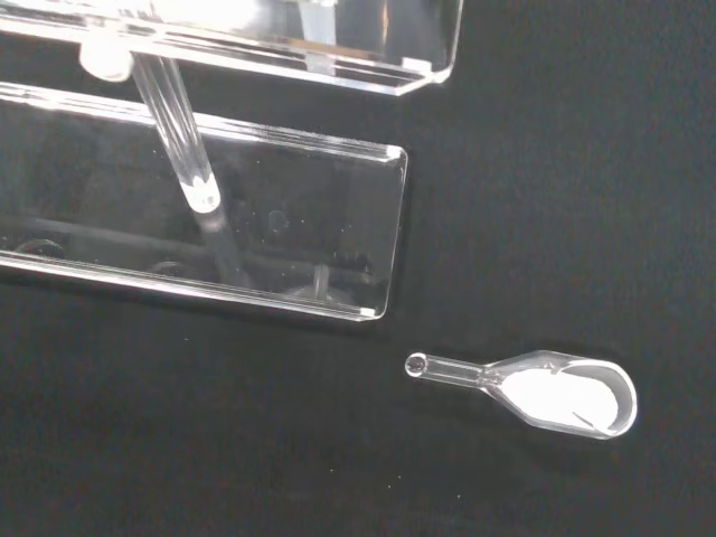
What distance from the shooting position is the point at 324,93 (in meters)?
0.38

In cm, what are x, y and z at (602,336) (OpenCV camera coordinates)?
(12.0, 3.3, 34.2)

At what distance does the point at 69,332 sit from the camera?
12.86 inches

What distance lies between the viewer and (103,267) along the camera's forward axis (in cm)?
33.7

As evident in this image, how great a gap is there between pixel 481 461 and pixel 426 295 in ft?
0.27

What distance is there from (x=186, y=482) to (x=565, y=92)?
288 millimetres

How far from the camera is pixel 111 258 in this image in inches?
13.35

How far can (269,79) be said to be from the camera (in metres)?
0.38

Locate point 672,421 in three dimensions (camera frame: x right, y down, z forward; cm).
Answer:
(14.9, 7.3, 33.0)

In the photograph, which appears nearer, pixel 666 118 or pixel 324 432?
pixel 324 432

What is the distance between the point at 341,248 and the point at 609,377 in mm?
142

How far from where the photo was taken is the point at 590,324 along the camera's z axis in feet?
1.13

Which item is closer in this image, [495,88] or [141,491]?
[141,491]

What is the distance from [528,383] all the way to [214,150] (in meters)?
0.20

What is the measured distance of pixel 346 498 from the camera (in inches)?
12.17

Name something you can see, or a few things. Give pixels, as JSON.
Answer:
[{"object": "small clear scoop", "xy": [537, 389]}]

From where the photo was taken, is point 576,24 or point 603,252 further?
point 576,24

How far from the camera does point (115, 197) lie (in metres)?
0.35
